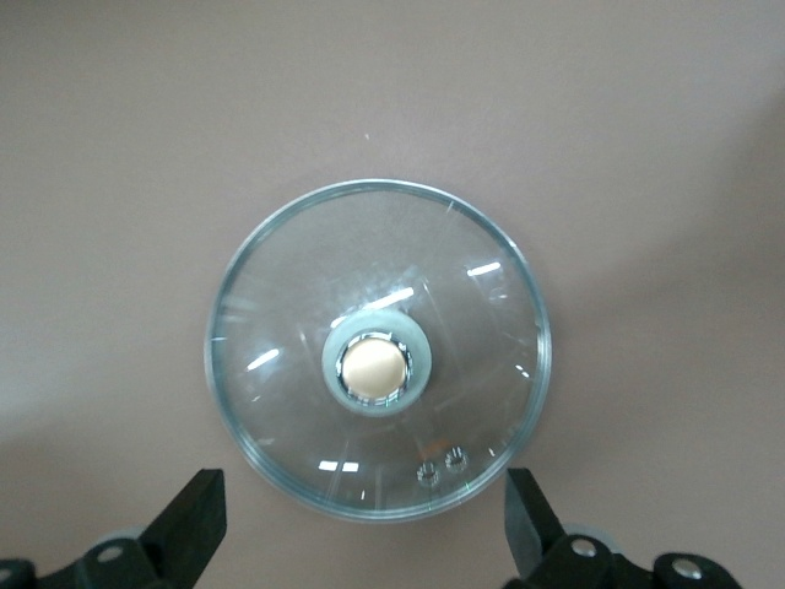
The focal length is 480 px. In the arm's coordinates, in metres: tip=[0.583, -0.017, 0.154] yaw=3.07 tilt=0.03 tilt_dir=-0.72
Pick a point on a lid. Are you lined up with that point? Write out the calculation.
Lid: at (377, 349)
Where the gripper would land: (384, 391)
Error right in the image ≈ -0.004 m
Error up in the image ≈ 0.026 m
Image right, in the arm's axes = (cos(yaw), sin(yaw)) = (cos(3.07), sin(3.07)) = (-0.997, 0.072)
Image up, in the arm's axes = (-sin(yaw), cos(yaw)) = (-0.072, -0.997)
Move = error right × image right + error up × image up = -0.004 × (-0.997, 0.072) + 0.026 × (-0.072, -0.997) = (0.002, -0.026) m
Goal = tip + move = (0.583, -0.017) + (0.002, -0.026) = (0.585, -0.043) m
Length of the move = √(0.002² + (-0.026)²) = 0.026 m
Lined up (within 0.02 m)? 0.026 ≥ 0.02, so no
